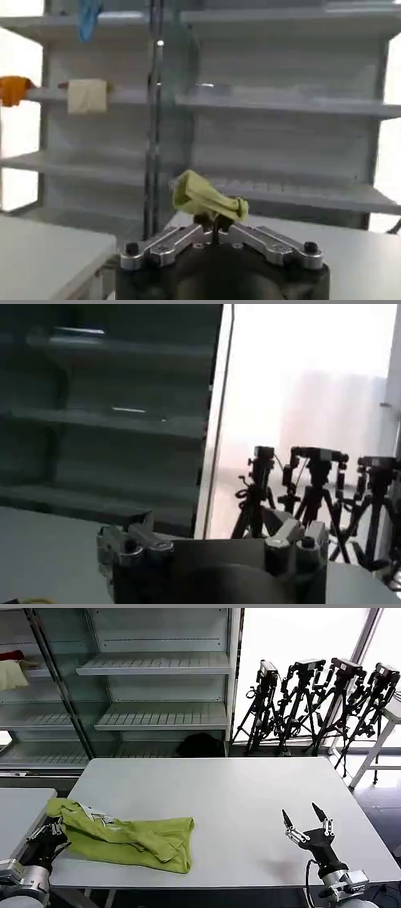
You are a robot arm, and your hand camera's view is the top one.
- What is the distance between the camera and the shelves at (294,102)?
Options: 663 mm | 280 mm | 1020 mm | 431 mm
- 1020 mm
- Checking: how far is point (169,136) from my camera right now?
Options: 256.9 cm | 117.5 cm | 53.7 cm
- 117.5 cm
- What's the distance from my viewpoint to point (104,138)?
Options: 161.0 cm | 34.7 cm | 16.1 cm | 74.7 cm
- 161.0 cm
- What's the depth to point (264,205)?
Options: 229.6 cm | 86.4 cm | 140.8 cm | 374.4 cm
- 140.8 cm
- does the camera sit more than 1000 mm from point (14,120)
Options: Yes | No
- Yes
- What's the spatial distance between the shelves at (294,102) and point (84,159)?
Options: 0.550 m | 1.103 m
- 1.103 m
